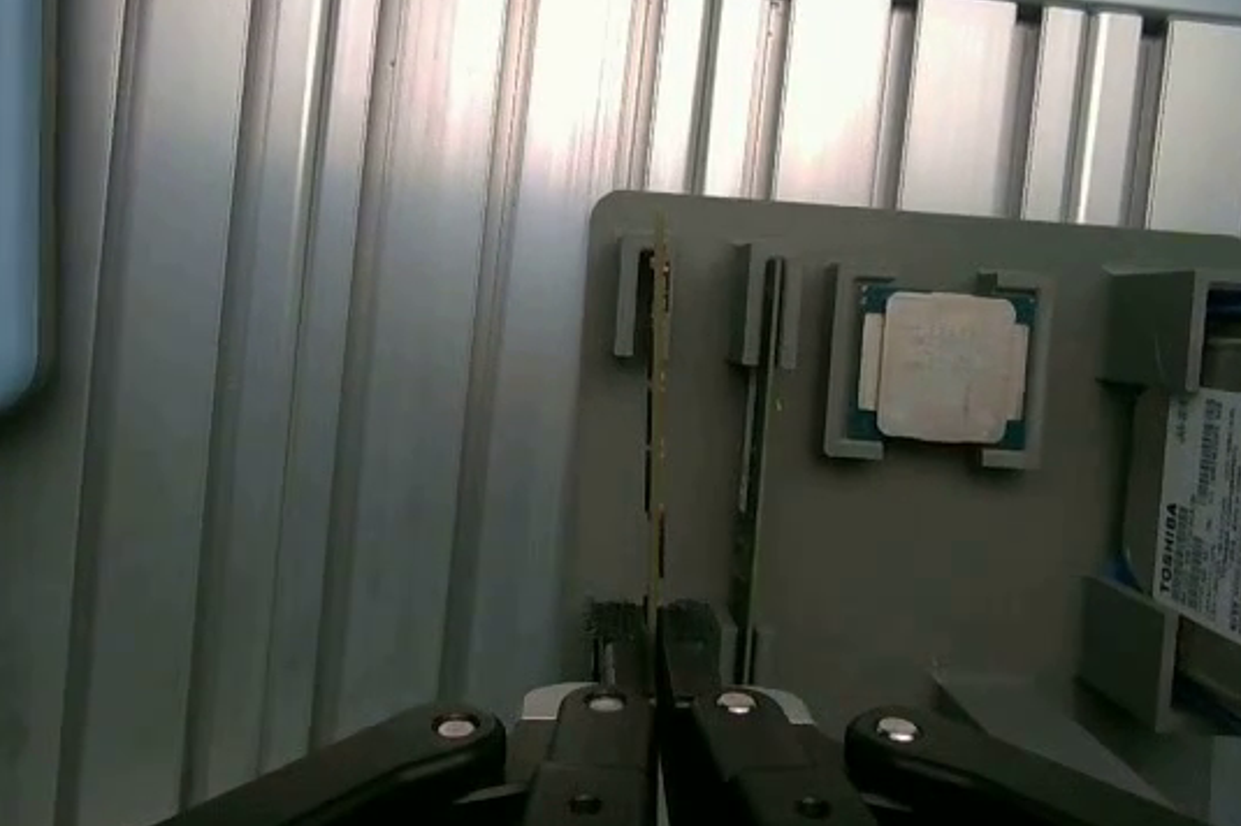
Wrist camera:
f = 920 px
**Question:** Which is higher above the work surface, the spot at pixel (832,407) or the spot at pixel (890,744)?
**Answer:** The spot at pixel (890,744) is higher.

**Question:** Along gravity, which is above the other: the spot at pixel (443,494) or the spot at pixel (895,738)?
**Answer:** It's the spot at pixel (895,738).

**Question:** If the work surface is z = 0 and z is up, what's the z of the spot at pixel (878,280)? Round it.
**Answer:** It's 2 cm up.

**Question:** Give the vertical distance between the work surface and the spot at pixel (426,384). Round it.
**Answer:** It's 0 cm up.

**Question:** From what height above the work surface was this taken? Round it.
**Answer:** The camera is at 29 cm.

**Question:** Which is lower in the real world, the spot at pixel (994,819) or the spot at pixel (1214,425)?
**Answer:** It's the spot at pixel (1214,425).

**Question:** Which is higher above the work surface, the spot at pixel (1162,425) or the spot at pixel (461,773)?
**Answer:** It's the spot at pixel (461,773).

